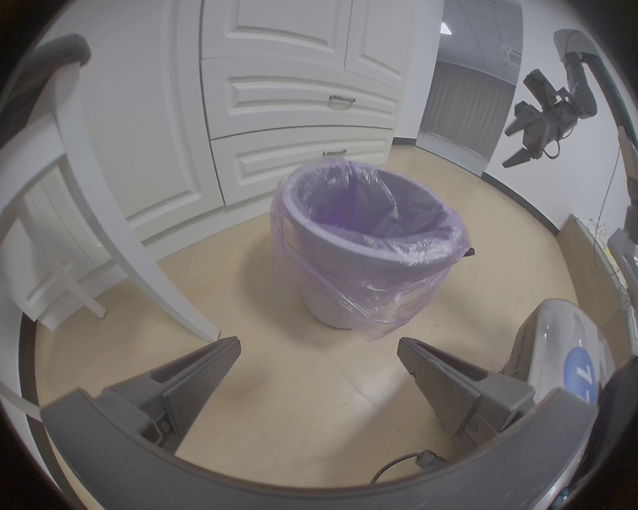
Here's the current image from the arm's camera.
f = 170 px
the point at <445, 230> depth value = 6.9 in
farther object (the point at <384, 201> | the point at <162, 247>) = the point at <162, 247>
the point at <162, 247> to the point at <384, 201> straight line = 22.0 in
depth excess of the point at <456, 300> over the point at <218, 128> = 3.1 in
camera-to-point at <472, 294> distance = 15.5 in
depth at the point at <189, 283> = 14.2 in
